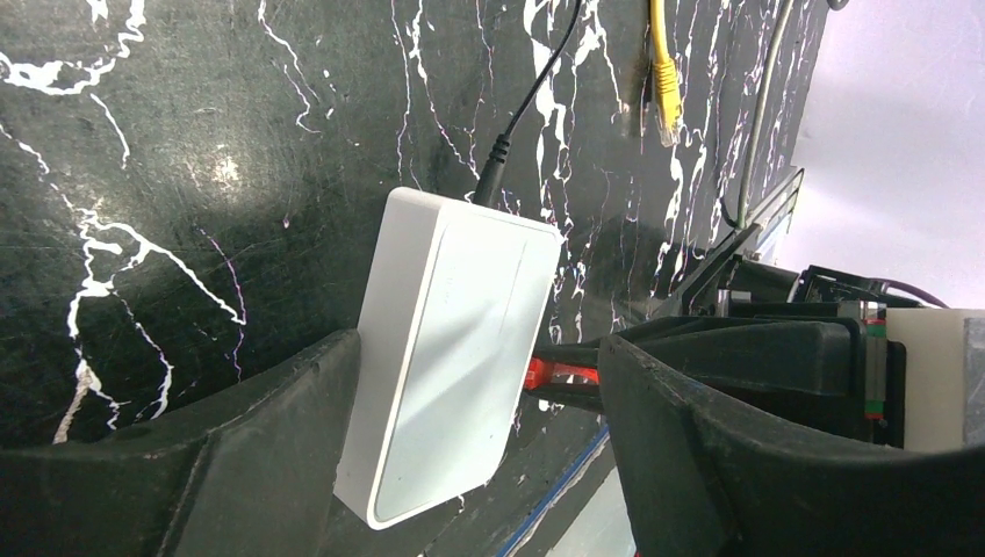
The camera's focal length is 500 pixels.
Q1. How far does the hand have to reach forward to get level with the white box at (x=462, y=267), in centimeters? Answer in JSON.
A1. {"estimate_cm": 1.4}

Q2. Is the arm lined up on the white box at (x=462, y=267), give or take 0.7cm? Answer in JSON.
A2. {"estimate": false}

